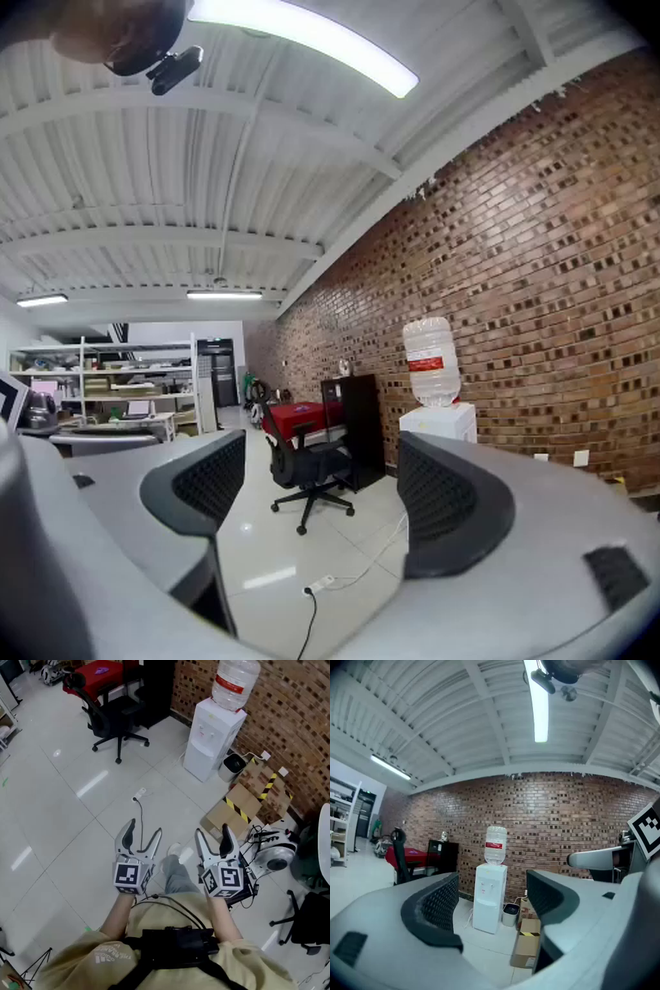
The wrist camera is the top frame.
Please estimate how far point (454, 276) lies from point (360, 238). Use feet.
3.7 feet
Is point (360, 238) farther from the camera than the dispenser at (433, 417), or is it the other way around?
Farther: point (360, 238)
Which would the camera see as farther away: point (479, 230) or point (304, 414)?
Point (304, 414) sits farther back.
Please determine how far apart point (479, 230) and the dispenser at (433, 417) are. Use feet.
Roughly 3.9 feet.
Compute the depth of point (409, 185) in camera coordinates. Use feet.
Around 4.7 feet.
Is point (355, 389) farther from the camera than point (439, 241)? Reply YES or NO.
YES
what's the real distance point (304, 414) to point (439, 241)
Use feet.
6.2 feet
